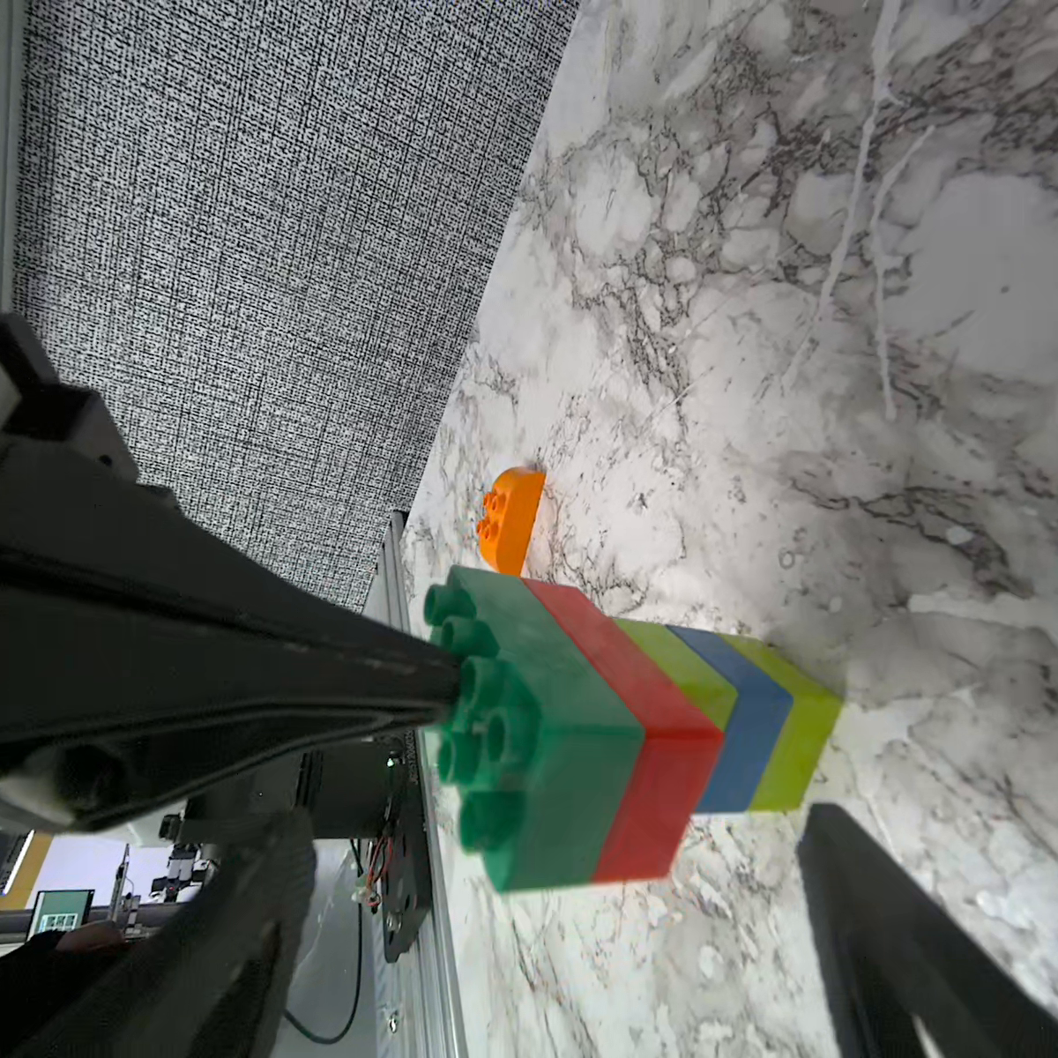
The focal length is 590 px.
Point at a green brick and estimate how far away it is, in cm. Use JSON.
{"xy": [550, 734], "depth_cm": 9.8}
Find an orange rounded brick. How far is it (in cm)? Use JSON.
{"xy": [509, 517], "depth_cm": 34.8}
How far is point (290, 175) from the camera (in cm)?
53.4
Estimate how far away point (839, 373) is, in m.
0.177
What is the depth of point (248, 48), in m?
0.486
